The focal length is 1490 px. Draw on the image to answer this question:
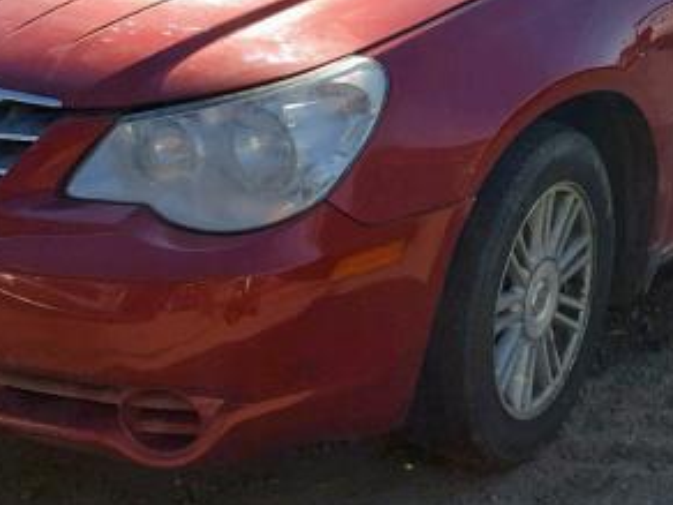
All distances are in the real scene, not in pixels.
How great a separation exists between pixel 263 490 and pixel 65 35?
1146 millimetres

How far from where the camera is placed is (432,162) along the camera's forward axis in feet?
9.63

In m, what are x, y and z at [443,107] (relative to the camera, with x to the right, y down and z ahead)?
(0.21, -0.29, 2.96)

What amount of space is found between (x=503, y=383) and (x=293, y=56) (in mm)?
970

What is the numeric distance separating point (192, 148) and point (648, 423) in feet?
5.04

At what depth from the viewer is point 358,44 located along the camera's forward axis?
114 inches

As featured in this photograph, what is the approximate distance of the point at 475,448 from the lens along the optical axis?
131 inches

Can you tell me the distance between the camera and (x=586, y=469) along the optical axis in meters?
3.51

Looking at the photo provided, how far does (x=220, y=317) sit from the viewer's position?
274cm

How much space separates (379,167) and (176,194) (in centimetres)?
39

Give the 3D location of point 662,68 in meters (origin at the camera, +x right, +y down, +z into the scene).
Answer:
(0.79, -0.45, 3.58)

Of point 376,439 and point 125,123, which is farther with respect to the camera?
point 376,439

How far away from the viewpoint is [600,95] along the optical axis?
3.45 meters

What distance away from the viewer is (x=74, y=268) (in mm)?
2729

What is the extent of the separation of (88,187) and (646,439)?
160cm

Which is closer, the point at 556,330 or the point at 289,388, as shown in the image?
the point at 289,388

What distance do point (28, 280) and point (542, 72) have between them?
117 centimetres

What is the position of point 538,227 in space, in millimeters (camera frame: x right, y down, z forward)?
(459, -58, 3379)

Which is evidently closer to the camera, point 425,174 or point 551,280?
point 425,174

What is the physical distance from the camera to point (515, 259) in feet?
11.0

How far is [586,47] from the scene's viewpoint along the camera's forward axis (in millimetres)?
3299
